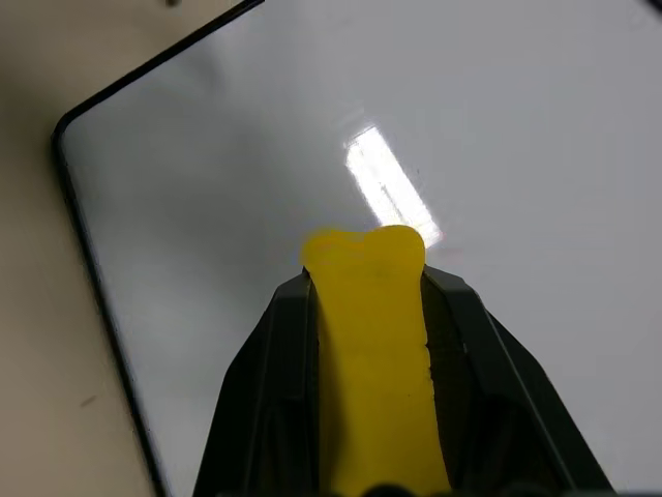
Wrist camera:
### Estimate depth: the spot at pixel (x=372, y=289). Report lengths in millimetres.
Somewhere near 91 mm.

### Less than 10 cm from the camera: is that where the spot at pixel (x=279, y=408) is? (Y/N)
Y.

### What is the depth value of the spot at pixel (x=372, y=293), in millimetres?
It's 91 mm away.

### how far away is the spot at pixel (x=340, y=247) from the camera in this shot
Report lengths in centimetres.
That's 9 cm.

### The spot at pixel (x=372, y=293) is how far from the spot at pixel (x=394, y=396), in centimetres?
They're about 2 cm apart.

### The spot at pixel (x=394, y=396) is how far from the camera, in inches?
3 in.

